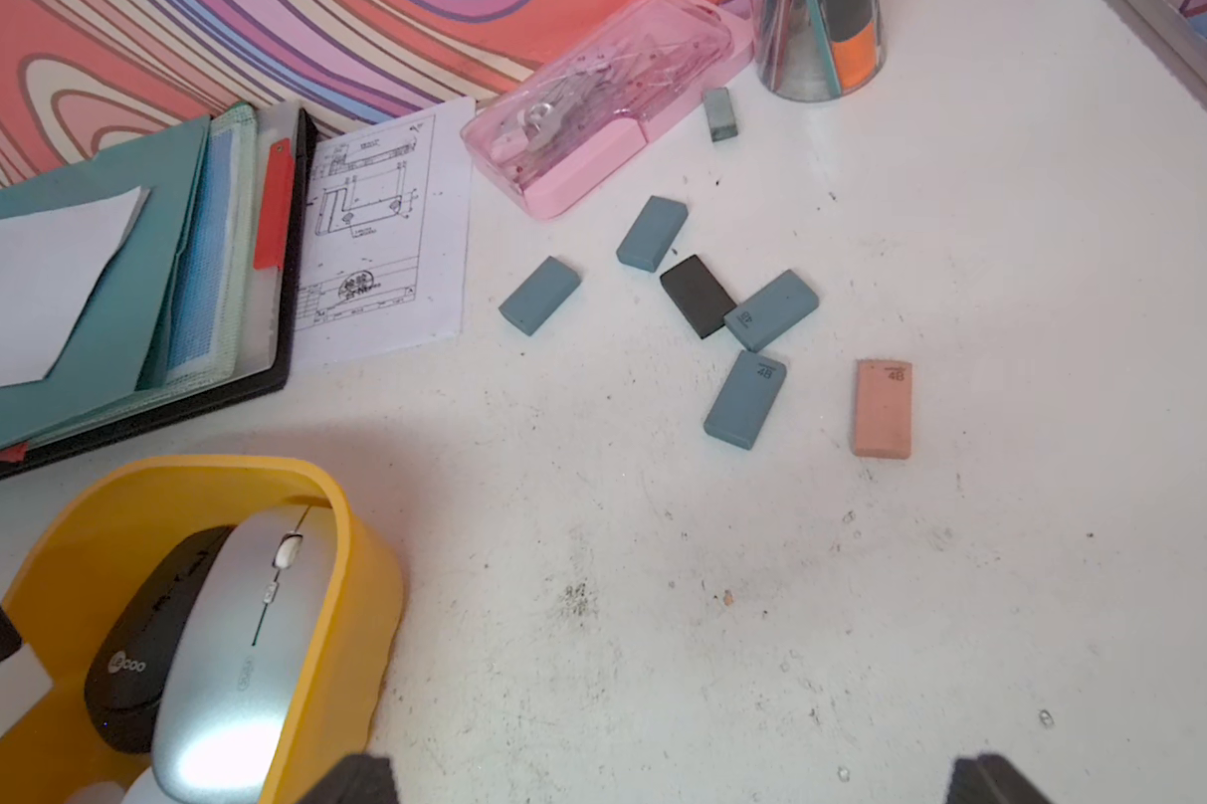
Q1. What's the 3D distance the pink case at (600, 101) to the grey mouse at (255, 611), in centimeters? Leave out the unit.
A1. 35.2

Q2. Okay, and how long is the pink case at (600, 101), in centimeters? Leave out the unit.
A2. 19.9

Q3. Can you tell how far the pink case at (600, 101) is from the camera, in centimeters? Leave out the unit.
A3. 45.9

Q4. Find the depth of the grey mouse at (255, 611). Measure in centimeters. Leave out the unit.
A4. 27.1

